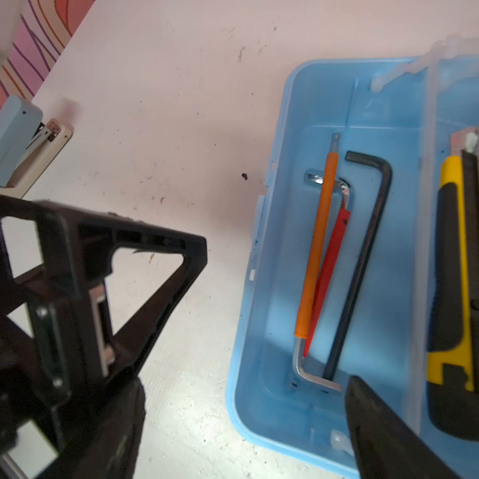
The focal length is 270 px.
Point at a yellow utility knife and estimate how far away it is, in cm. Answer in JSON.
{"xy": [477, 363], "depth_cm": 13.0}
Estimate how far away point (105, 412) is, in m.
0.077
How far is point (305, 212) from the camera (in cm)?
26.8
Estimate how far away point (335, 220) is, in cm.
25.9
